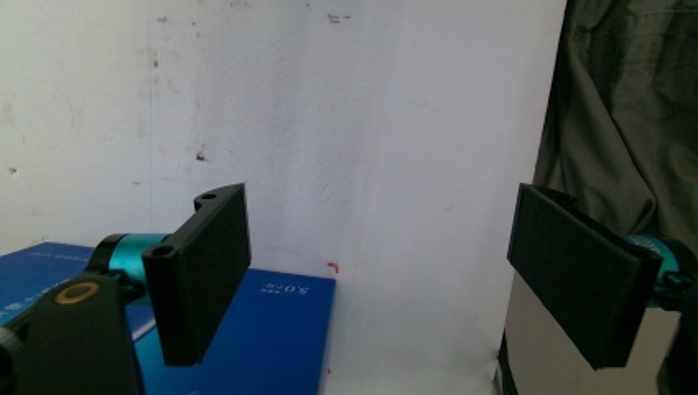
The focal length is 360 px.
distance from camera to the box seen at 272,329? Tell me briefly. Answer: About 21.8 cm from the camera.
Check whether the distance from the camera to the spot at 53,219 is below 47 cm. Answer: Yes.
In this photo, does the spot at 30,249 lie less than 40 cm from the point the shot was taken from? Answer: Yes.
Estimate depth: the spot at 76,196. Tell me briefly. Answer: Approximately 28.6 cm.
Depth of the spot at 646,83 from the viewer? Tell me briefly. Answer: I'd estimate 27.4 cm.
